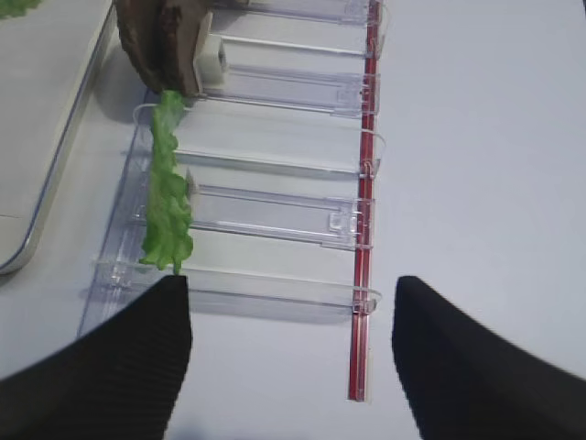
Tell me how much farther the gripper must advance to line up with the lettuce at (168,243). Answer in a sentence.
The remaining forward travel before the fingers are even with the lettuce at (168,243) is 0.126 m.

How far left/right must the TCP travel to sit in line with the lettuce at (168,243)? Answer in a sentence.
The arm's lateral step to align the jaws with the lettuce at (168,243) is 0.072 m left.

